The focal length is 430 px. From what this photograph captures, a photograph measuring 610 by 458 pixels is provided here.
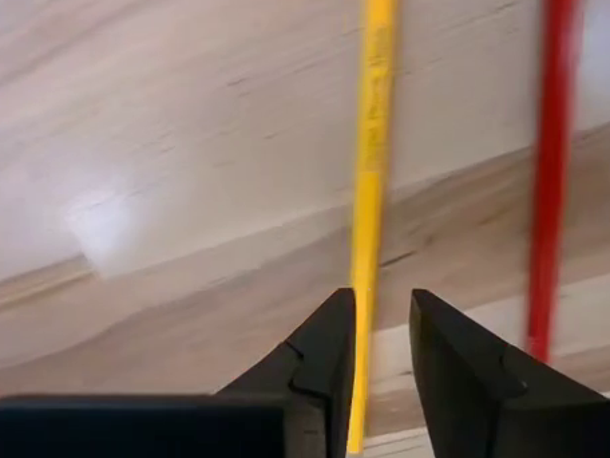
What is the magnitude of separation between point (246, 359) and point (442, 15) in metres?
0.123

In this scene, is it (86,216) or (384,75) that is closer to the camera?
(384,75)

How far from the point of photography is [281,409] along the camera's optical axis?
35mm

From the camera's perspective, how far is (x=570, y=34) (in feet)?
0.316

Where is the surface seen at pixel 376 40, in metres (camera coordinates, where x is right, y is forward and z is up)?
(0.018, 0.107, 0.047)

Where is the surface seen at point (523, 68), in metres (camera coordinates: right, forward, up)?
(0.054, 0.102, 0.039)

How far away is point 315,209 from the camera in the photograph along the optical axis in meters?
0.127

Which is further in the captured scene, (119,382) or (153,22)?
(119,382)

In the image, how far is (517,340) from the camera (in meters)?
0.130

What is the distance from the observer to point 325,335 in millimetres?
77

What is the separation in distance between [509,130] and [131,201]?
0.111m

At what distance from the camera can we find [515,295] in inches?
4.90

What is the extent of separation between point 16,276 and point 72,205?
0.039 m

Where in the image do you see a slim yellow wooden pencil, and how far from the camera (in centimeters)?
(373, 165), 11.9 centimeters

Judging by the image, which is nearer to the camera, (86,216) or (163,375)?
(86,216)

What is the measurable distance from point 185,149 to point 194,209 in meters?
0.018

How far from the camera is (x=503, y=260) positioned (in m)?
0.121

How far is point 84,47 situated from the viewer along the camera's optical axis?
0.402 ft
